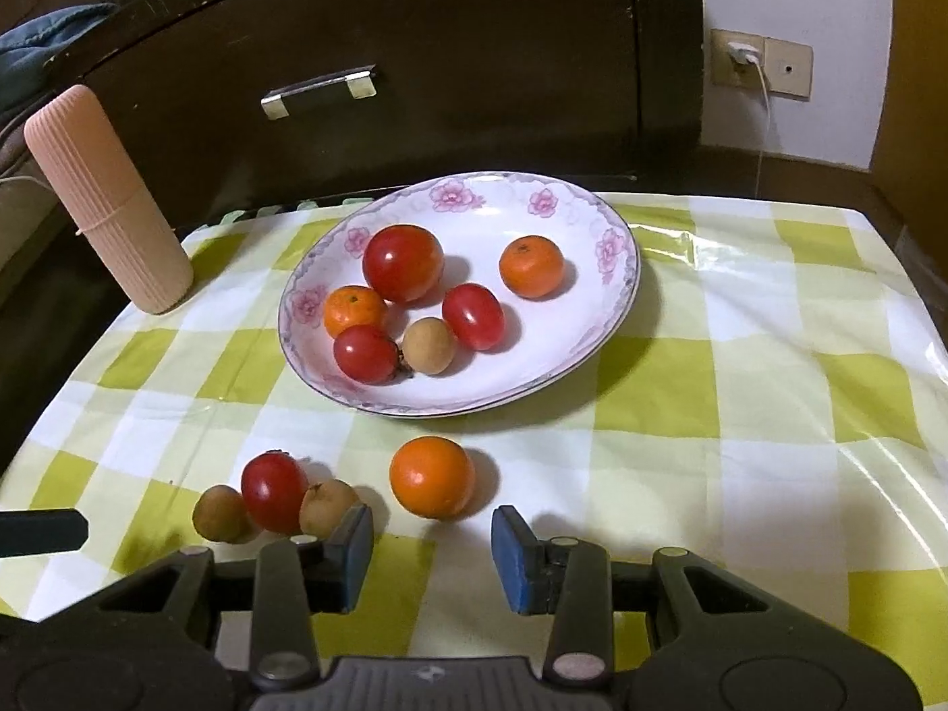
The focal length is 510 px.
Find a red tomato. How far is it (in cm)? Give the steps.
Position in the image: (405, 259)
Opposite edges: (374, 290), (431, 233)
Size in pixels = √((431 - 374)² + (290 - 233)²) = 81 px
Real size ≈ 4.1 cm
Distance from the camera = focal length × real size / size in pixels = 510 × 4.1 / 81 = 25.8 cm
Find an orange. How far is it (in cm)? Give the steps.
Position in the image: (431, 472)
Opposite edges: (389, 469), (474, 484)
Size in pixels = √((474 - 389)² + (484 - 469)²) = 86 px
Real size ≈ 3.3 cm
Distance from the camera = focal length × real size / size in pixels = 510 × 3.3 / 86 = 19.6 cm
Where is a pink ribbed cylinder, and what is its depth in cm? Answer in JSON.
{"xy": [75, 146], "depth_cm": 23.6}
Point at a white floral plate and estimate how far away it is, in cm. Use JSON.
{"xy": [476, 213], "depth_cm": 29.8}
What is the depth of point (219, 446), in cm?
25.3
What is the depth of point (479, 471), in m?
0.209
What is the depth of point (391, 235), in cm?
25.2
